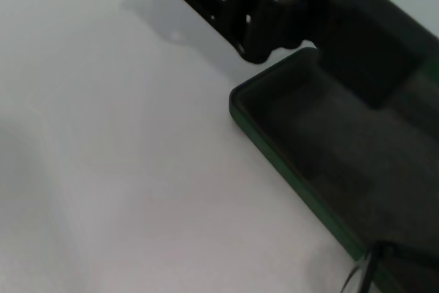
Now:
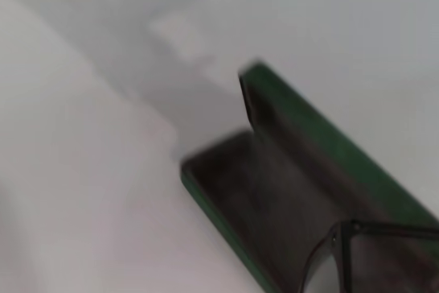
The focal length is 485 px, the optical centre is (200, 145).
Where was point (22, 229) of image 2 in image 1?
[56, 187]
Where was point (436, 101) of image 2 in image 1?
out of view
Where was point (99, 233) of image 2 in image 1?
[144, 187]
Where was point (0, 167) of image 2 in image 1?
[24, 114]
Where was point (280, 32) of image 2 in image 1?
out of view
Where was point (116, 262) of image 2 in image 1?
[166, 222]
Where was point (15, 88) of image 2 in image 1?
[32, 19]
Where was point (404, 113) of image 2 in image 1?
out of view
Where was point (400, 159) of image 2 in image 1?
out of view
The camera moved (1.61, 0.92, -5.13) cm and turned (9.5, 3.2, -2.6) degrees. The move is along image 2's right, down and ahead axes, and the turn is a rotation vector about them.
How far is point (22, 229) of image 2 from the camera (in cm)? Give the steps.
Match in image 1: (56, 187)
Lens distortion: small
Corrected for the turn = (56, 187) rotated by (-9.5, -3.2, 2.6) degrees = (18, 264)
Parallax in y = 264 - 229 = 35 px
Pixels from centre = 264 - 145 = 119 px
Depth = (focal length * move down - pixels from centre * move ahead) / parallax = (485 * 0.92 - 119 * (-5.13)) / 35 = (446.2 - (-610.47)) / 35 = 1056.67 / 35 = 30.2 cm
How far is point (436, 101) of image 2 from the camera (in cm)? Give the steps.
Match in image 1: out of view, so can't triangulate
Estimated depth: about 38.2 cm
